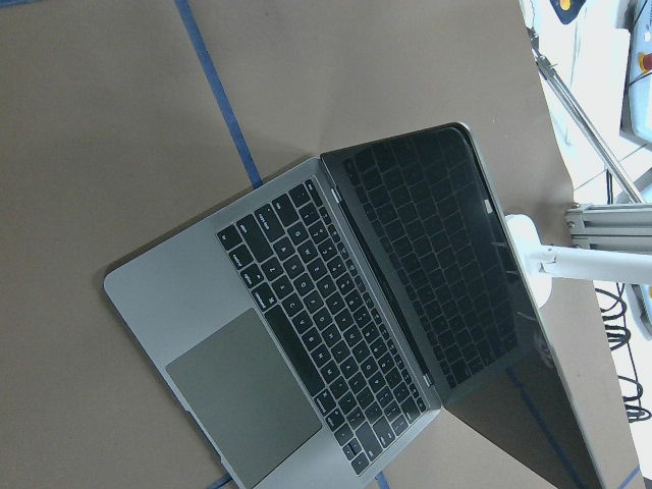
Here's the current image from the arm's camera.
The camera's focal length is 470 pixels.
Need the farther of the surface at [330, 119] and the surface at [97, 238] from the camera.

The surface at [330, 119].

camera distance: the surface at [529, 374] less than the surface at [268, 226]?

Yes.

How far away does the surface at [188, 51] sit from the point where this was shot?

15.1 in.

